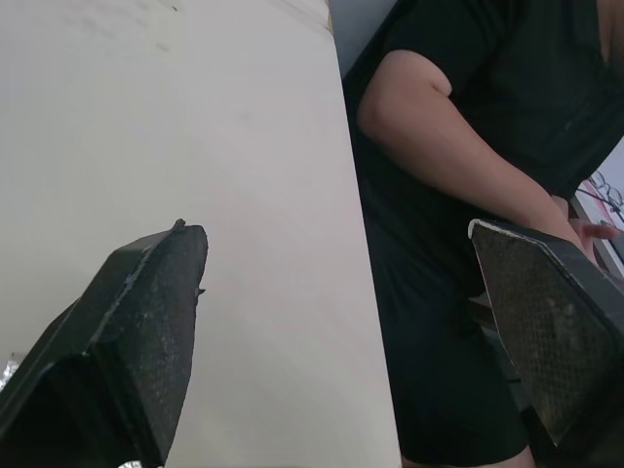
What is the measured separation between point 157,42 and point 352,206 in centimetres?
16.5

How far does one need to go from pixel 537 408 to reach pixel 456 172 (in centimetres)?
47.4

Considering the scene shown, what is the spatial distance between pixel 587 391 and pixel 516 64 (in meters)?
0.553

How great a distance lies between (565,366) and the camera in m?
0.064

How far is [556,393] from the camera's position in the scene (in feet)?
0.220

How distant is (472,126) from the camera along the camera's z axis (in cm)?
55.1

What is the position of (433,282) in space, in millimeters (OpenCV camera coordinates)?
(175, 72, 564)

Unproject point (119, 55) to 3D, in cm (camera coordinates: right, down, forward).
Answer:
(-11.2, -10.2, 21.7)

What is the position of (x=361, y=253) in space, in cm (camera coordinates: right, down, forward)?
(2.6, 1.2, 21.5)

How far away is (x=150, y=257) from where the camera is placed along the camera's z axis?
0.223 feet

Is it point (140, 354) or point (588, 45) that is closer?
point (140, 354)

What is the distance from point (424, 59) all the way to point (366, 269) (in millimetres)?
407

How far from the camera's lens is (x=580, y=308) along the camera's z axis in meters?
0.061

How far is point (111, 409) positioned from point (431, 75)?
1.771 feet

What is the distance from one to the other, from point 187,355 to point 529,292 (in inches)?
2.78

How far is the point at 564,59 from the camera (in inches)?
19.64

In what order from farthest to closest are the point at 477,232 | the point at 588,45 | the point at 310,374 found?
the point at 588,45 > the point at 310,374 > the point at 477,232

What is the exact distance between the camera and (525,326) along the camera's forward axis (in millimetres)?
76

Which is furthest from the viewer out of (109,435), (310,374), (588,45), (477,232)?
(588,45)

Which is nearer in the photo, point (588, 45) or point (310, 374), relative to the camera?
point (310, 374)

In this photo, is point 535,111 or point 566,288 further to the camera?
point 535,111

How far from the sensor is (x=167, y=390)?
6.9 centimetres

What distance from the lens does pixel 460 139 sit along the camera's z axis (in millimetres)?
499
